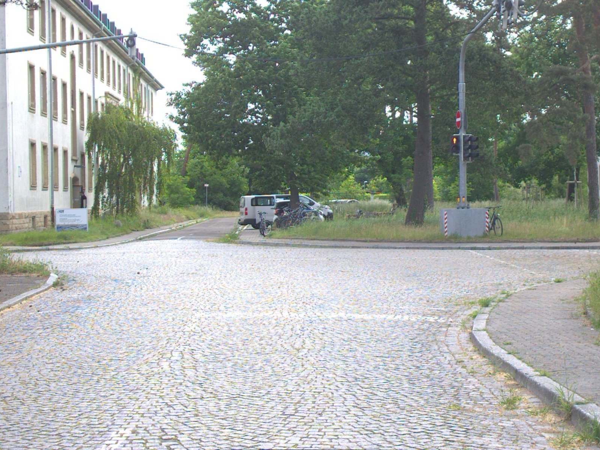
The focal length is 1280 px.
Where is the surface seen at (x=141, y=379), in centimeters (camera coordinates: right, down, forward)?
(-133, 128, 1076)

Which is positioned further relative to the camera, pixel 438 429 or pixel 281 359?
pixel 281 359

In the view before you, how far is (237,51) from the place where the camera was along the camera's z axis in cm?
6429

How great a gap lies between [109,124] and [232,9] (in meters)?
11.5

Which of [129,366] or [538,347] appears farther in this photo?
[538,347]

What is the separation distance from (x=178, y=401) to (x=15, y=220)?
44.7 m

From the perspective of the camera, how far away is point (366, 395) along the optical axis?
988 cm

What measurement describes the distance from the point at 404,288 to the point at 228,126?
41.3 m

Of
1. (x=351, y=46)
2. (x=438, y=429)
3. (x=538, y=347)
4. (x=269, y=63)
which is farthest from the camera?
(x=269, y=63)

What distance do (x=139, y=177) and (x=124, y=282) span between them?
5138cm

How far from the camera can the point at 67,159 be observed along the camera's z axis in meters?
64.5

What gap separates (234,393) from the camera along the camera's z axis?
9949 millimetres

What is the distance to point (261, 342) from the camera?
44.3 ft

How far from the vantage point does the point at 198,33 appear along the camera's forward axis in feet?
205

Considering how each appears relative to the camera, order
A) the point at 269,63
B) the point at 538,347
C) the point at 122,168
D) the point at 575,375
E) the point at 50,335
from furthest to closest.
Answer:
the point at 122,168
the point at 269,63
the point at 50,335
the point at 538,347
the point at 575,375

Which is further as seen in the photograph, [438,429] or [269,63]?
[269,63]

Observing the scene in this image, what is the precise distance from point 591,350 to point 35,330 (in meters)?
6.85

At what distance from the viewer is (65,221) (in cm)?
5868

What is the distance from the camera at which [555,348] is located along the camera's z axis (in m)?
12.4

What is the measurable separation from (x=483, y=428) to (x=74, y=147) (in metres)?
58.9

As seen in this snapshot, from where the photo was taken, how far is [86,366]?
38.3 feet

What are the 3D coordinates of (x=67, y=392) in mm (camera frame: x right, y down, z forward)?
(-1834, 1315, 10135)

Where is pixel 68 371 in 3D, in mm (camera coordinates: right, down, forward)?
(-2067, 1298, 11449)
